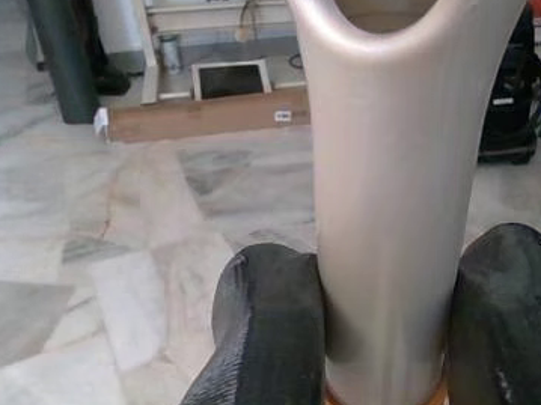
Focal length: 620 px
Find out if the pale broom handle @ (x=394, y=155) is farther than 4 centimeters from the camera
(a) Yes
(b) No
a
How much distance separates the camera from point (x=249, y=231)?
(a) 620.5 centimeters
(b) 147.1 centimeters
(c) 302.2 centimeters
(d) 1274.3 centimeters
b
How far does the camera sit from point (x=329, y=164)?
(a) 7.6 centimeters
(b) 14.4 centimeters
a
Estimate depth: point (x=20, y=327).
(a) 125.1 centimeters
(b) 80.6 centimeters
a
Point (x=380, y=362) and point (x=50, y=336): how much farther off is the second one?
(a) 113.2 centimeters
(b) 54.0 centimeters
a
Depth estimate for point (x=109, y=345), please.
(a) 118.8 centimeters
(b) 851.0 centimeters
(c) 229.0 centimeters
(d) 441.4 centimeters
a
